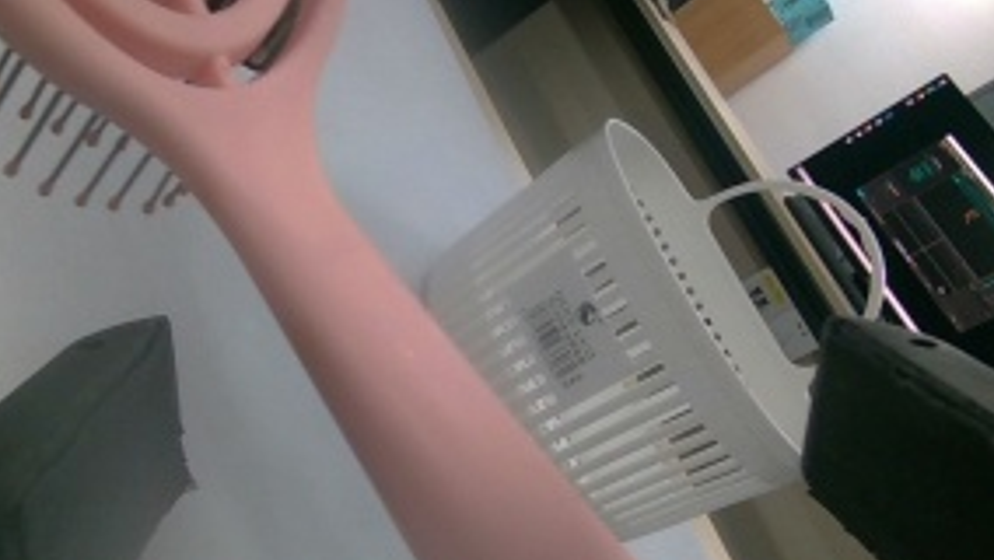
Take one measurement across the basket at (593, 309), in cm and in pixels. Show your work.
Physical span ≈ 14.3 cm
Edges: (519, 193), (761, 492)
Span in pixels = √((761 − 519)² + (492 − 193)²) = 385 px
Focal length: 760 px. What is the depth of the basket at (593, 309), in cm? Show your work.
Distance = focal length × physical span ÷ span in pixels = 760 × 14.3 ÷ 385 = 28.2 cm
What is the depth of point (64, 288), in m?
0.191
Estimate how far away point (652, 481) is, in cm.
27.2
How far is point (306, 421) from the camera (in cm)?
23.2
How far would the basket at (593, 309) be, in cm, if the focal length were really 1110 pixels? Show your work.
Distance = focal length × physical span ÷ span in pixels = 1110 × 14.3 ÷ 385 = 41.2 cm
